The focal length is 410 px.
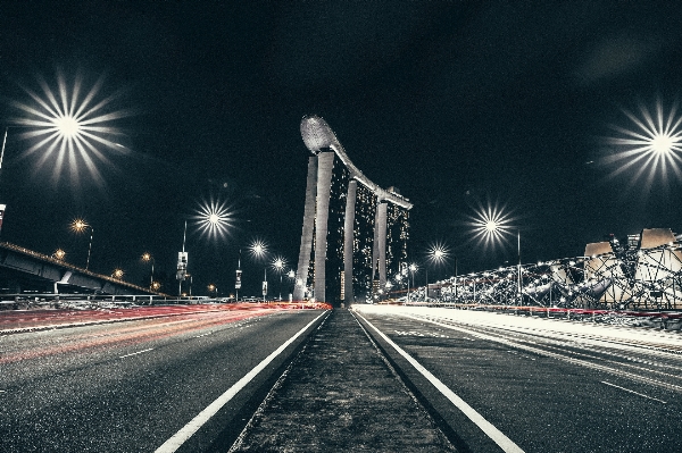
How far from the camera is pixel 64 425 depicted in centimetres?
446

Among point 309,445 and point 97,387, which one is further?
point 97,387

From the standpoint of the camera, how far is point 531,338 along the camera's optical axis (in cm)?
1816

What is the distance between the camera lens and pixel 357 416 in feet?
16.7

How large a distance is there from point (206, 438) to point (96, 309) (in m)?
31.7

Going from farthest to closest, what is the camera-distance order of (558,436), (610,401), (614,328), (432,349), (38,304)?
(38,304) > (614,328) > (432,349) > (610,401) > (558,436)

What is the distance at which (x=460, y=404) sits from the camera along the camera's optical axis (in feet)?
18.7

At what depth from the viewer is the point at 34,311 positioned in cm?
2580

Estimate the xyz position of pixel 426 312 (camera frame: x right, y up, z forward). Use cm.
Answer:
(836, -842, 4006)

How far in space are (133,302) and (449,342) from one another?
106 ft

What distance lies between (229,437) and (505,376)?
6.01 m

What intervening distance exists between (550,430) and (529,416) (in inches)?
24.3

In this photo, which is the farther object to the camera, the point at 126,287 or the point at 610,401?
the point at 126,287

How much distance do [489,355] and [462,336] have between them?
6655mm

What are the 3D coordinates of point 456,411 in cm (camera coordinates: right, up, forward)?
(149, -239, 531)

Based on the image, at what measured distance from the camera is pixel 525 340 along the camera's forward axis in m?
17.3

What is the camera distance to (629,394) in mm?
6832

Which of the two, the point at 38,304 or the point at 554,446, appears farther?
the point at 38,304

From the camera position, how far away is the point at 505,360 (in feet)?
34.3

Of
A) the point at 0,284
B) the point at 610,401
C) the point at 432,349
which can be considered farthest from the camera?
the point at 0,284

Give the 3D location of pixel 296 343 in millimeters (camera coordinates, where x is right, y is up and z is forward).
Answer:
(-1453, -3789, 13305)

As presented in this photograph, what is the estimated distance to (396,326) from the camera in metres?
24.3

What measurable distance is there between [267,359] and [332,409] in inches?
180
